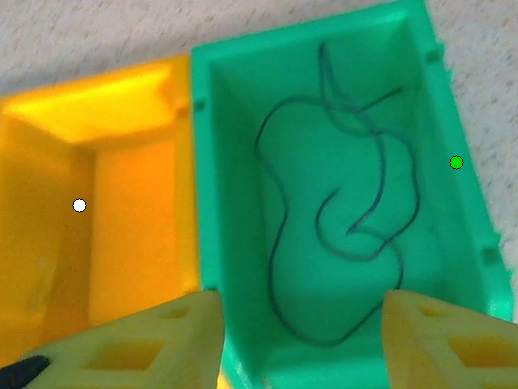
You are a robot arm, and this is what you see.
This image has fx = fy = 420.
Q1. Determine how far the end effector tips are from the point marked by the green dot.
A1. That's about 4.2 in.

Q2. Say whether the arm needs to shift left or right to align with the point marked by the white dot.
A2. My answer: left.

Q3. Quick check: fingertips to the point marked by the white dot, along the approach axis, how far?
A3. Approximately 6.4 in.

